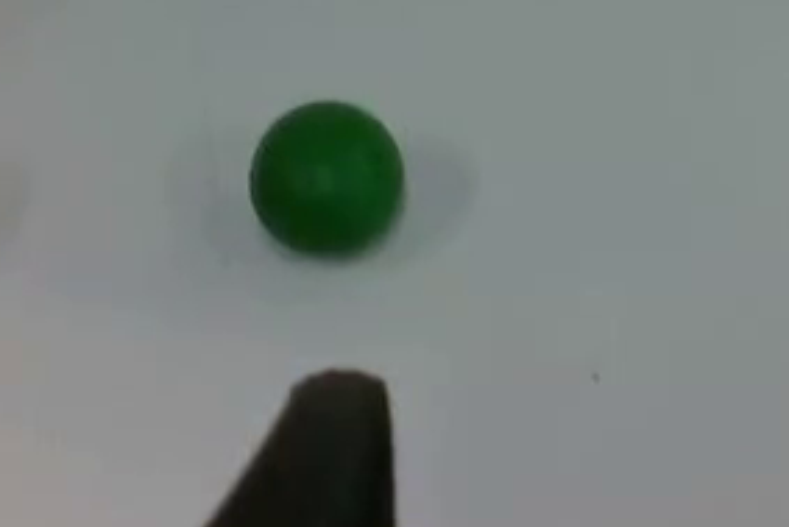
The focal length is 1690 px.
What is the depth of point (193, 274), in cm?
49.8
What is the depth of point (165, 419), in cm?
46.7
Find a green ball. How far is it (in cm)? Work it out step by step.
Pixel: (330, 177)
Opposite edges: (327, 104), (327, 255)
Apparent span = 255 − 104 = 151 px
Actual span ≈ 4.3 cm
Depth = focal length × actual span / apparent span = 1690 × 4.3 / 151 = 48.1 cm
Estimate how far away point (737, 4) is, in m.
0.55
